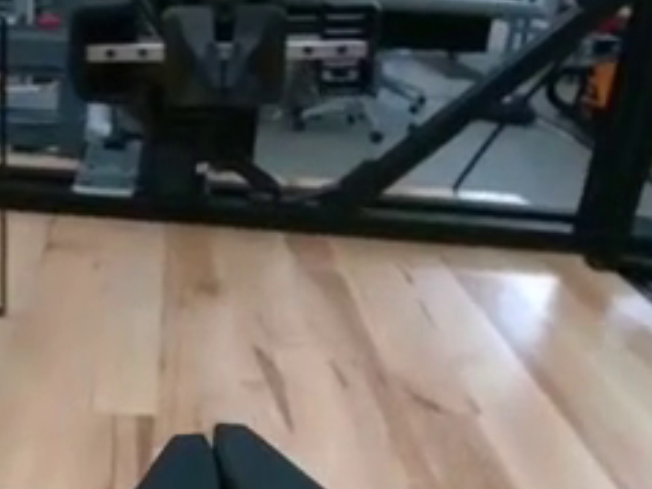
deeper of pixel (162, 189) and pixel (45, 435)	Pixel (162, 189)
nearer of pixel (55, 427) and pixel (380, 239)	Pixel (55, 427)
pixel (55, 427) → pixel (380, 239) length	16 inches
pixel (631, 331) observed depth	25 inches
